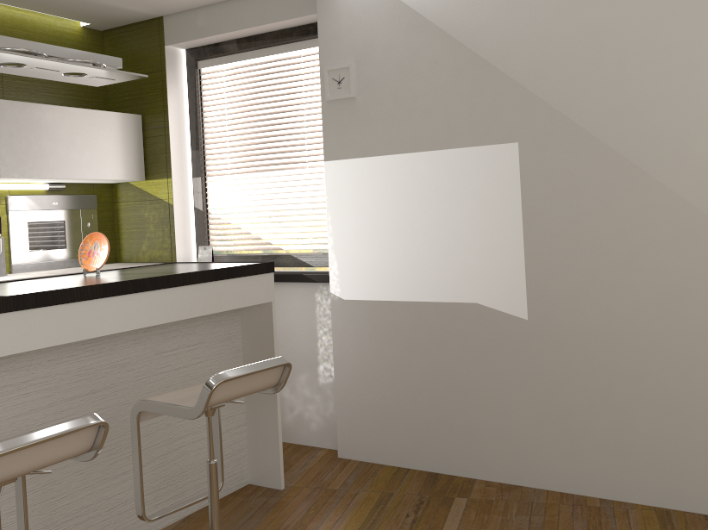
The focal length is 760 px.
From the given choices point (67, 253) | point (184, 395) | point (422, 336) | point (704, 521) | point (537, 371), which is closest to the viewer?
point (184, 395)

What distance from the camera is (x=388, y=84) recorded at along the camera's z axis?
393 centimetres

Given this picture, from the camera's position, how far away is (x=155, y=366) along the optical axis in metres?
3.36

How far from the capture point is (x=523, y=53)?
3.55 m

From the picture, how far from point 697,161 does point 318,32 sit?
2037 millimetres

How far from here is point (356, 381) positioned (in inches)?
165

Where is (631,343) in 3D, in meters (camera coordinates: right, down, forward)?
(1.23, 0.35, 3.42)

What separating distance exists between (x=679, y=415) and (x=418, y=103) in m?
1.88

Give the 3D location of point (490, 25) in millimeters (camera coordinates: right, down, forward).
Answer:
(649, -1142, 3623)

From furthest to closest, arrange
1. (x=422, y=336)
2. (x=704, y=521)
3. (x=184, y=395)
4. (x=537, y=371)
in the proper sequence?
(x=422, y=336), (x=537, y=371), (x=704, y=521), (x=184, y=395)

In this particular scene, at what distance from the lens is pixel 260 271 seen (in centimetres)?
367

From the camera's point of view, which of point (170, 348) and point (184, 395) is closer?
point (184, 395)

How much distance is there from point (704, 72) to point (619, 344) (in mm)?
1212

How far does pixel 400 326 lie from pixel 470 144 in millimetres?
1004

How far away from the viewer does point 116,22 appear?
194 inches

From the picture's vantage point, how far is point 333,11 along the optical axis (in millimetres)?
4058

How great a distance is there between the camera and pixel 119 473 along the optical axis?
3.19 m

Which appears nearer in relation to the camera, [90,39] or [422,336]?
[422,336]

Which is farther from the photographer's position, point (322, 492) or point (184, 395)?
point (322, 492)

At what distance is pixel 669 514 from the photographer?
11.0ft

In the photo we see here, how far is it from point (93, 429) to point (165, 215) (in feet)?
10.0

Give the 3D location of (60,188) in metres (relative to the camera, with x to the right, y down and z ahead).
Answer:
(-1.86, -0.49, 4.79)

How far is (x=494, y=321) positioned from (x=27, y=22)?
10.9ft
